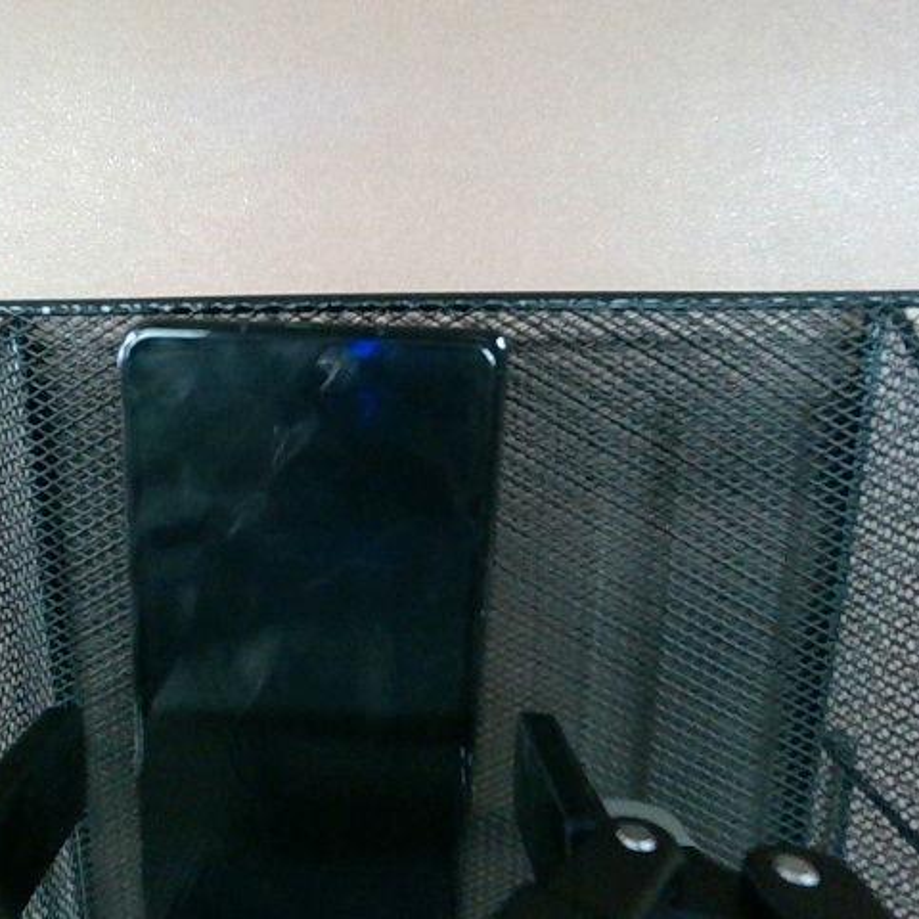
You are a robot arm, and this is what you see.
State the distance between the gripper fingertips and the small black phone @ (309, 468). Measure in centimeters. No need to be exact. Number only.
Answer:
7
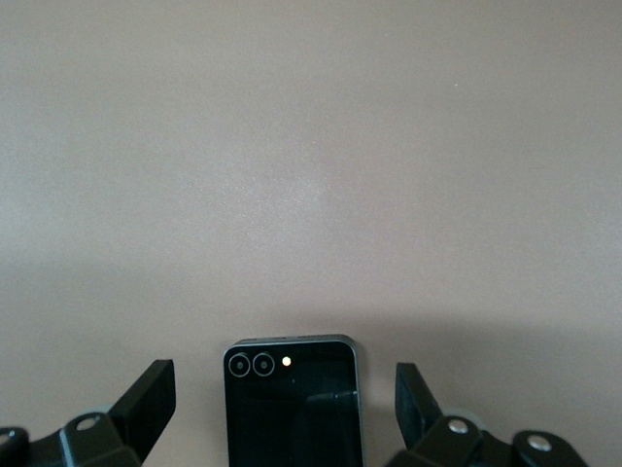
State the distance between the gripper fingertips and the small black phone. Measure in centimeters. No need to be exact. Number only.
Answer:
4
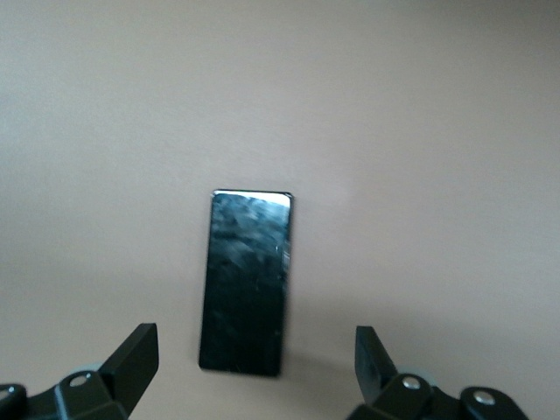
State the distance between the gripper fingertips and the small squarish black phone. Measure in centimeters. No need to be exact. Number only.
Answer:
13
